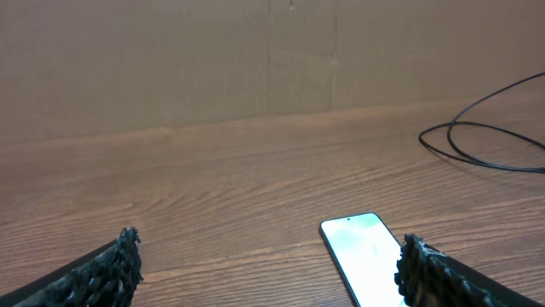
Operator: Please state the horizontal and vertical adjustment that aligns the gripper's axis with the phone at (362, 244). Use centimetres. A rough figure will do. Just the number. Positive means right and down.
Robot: (+10, +15)
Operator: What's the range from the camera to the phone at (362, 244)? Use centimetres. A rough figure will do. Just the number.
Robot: 30
